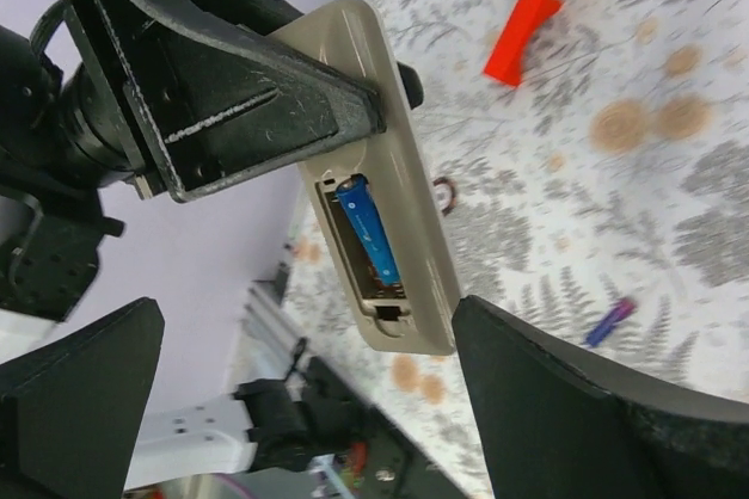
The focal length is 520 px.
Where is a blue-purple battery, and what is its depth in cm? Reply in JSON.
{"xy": [352, 190], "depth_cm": 17.3}
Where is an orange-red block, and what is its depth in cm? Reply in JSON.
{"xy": [539, 5], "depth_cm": 41.2}
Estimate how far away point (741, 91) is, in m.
0.316
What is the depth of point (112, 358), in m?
0.113
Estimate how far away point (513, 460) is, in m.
0.108
